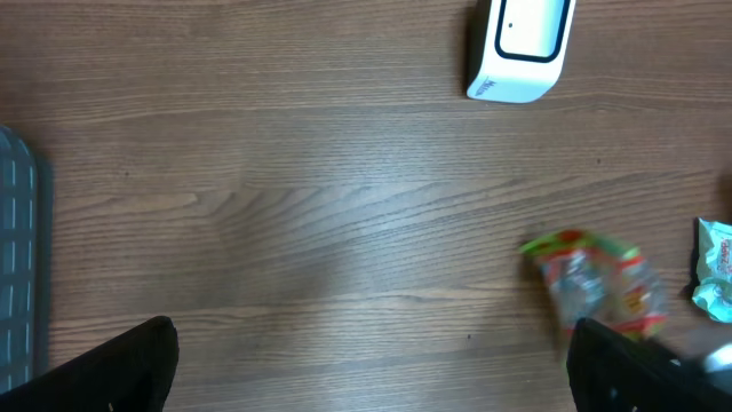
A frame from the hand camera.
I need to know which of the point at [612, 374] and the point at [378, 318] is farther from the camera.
the point at [378, 318]
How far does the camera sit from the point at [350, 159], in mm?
420 millimeters
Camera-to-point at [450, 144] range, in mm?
436 millimeters
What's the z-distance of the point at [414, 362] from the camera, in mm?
416 millimeters
